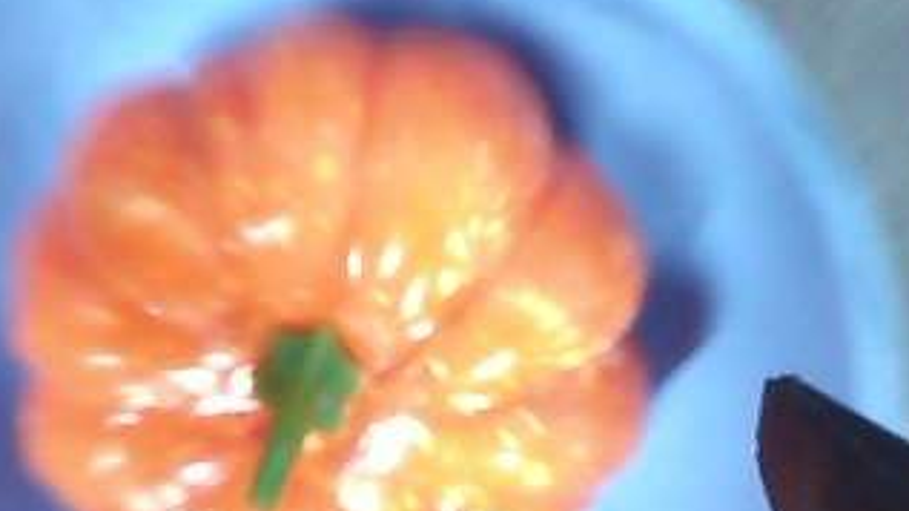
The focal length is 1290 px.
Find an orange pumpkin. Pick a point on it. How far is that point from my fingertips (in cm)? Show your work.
Where the fingertips would meet: at (291, 424), depth ≈ 12.3 cm
Orange pumpkin: at (331, 291), depth ≈ 14.9 cm
Forward = object depth - fingertip depth = 14.9 - 12.3 = 2.6 cm
Right of the fingertips ≈ 0.5 cm
Down from the fingertips ≈ -0.9 cm
Straight-line distance = √(forward² + right² + down²) = √(2.6² + 0.5² + (-0.9)²) = 2.8 cm
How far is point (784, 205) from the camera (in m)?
0.154
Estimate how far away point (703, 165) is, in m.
0.169
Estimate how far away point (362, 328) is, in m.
0.149
